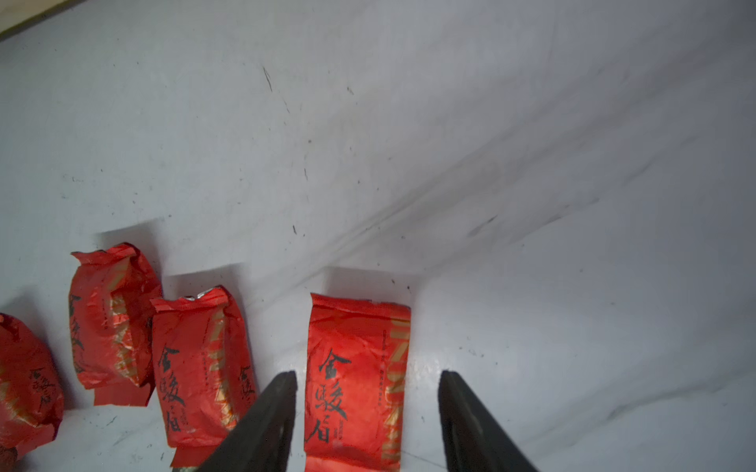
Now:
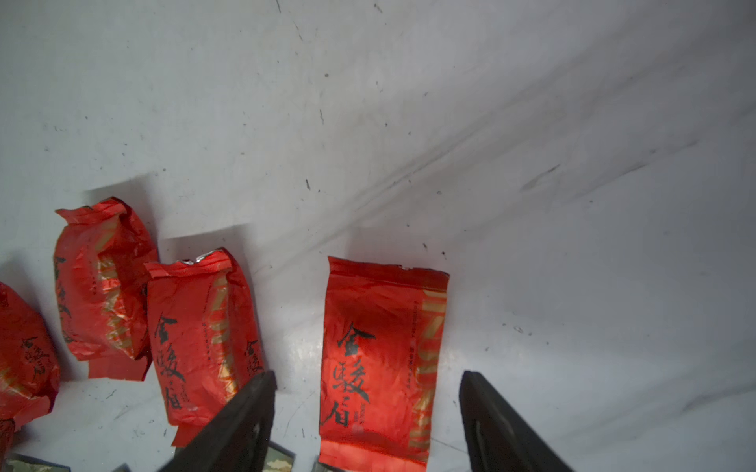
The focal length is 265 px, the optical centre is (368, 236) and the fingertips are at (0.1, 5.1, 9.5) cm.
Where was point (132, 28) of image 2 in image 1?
[146, 98]
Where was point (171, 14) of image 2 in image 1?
[180, 88]
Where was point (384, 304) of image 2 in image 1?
[358, 333]
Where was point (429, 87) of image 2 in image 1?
[392, 152]
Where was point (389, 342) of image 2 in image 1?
[363, 365]
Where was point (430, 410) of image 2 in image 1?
[399, 425]
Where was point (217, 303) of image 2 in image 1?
[215, 334]
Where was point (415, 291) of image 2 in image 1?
[384, 321]
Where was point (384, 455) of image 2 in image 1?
[362, 468]
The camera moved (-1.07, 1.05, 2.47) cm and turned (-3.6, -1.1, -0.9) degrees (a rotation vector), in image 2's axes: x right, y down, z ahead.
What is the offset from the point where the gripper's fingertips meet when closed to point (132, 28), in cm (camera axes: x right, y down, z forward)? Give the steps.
In image 1: (146, 98)
Lens distortion: small
Without the rotation = (146, 98) rotated by (3.6, 1.1, 0.9) degrees = (149, 75)
Parallax in y = 75 - 28 = 47 px
Pixels from centre = 75 - 236 = -161 px
Depth = (focal length * move down - pixels from centre * move ahead) / parallax = (265 * 1.05 - (-161) * 2.47) / 47 = (278.25 - (-397.67)) / 47 = 675.92 / 47 = 14.4 cm
Right of the camera ≈ -12.9 cm
Down from the camera ≈ -10.7 cm
Offset = (right, down, depth) - fingertips = (-12.9, -10.7, 14.4) - (0.1, 5.1, 9.5) = (-13.0, -15.8, 4.9) cm
If I closed now, would that point be between the fingertips? no
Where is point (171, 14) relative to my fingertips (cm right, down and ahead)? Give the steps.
In image 1: (180, 88)
Lens distortion: small
Without the rotation = (180, 88) rotated by (3.6, 1.1, 0.9) degrees = (183, 65)
Parallax in y = 65 - 14 = 51 px
Pixels from centre = 65 - 236 = -171 px
Depth = (focal length * move down - pixels from centre * move ahead) / parallax = (265 * 1.05 - (-171) * 2.47) / 51 = (278.25 - (-422.37)) / 51 = 700.62 / 51 = 13.7 cm
Right of the camera ≈ -10.2 cm
Down from the camera ≈ -10.8 cm
Offset = (right, down, depth) - fingertips = (-10.2, -10.8, 13.7) - (0.1, 5.1, 9.5) = (-10.3, -15.9, 4.2) cm
If I closed now, would that point be between the fingertips? no
